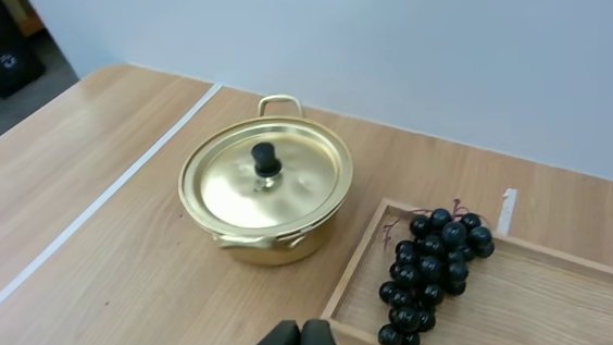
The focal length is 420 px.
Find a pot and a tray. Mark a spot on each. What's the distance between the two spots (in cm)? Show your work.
Pot: at (264, 186), depth ≈ 40.3 cm
Tray: at (541, 339), depth ≈ 37.1 cm
Offset across the image ≈ 28.7 cm
Depth offset = 40.3 − 37.1 = 3.2 cm
Distance = √(offset across the image² + depth offset²) = √(28.7² + 3.2²) = 28.9 cm
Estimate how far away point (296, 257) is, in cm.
42.5
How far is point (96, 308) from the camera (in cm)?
40.8
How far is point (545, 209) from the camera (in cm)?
47.6
